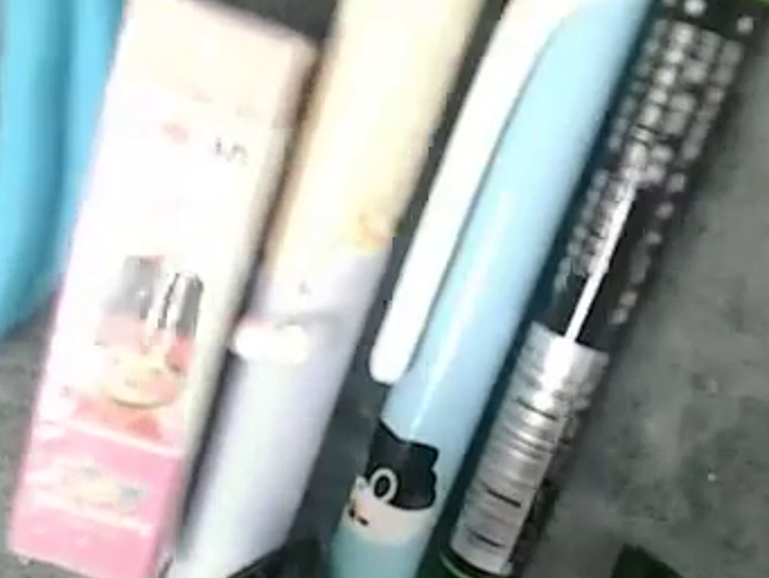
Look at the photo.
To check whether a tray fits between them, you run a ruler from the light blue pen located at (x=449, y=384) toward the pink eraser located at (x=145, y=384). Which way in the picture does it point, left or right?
Left
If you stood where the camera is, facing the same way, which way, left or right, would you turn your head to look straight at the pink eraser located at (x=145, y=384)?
Left
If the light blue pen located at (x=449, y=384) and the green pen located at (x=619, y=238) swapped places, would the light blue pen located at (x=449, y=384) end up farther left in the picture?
No
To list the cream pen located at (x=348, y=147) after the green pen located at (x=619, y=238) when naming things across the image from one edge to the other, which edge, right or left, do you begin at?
Right
